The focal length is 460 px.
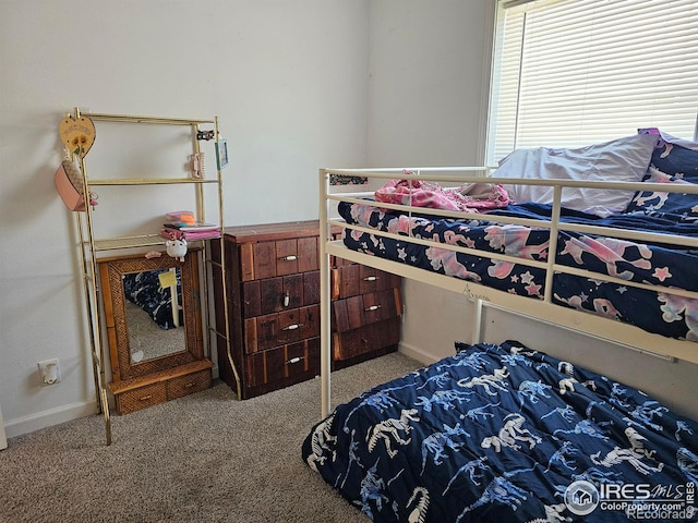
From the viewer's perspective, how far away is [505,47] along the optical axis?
2447 millimetres

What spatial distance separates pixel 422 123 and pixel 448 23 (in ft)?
1.89

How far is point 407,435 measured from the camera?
1.64m

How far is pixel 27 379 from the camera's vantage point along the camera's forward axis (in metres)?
2.24

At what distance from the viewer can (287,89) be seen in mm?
2842

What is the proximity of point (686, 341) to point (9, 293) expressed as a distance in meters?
2.59

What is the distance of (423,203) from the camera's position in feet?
5.65

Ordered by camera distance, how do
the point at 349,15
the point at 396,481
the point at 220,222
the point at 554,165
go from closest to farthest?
the point at 396,481 → the point at 554,165 → the point at 220,222 → the point at 349,15

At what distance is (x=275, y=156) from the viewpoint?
2852 mm

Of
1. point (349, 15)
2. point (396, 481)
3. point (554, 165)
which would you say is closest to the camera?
point (396, 481)

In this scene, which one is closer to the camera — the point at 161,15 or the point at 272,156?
the point at 161,15

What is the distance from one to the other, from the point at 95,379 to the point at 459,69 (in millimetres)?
2629

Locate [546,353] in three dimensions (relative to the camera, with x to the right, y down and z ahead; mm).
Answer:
(1029, 479, 2383)

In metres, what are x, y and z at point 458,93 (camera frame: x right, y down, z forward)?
(0.64, -0.98, 2.67)

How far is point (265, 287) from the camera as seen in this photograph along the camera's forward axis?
99.5 inches

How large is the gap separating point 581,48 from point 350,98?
4.86ft

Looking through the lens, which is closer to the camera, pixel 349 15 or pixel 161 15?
pixel 161 15

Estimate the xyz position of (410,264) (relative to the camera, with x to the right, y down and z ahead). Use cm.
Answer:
(22, 1, 165)

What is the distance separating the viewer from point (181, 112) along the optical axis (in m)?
2.47

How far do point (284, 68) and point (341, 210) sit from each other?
1318 millimetres

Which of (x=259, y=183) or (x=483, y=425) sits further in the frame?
(x=259, y=183)

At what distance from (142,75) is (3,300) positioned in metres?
1.27

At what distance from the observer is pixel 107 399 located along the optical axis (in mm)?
2367
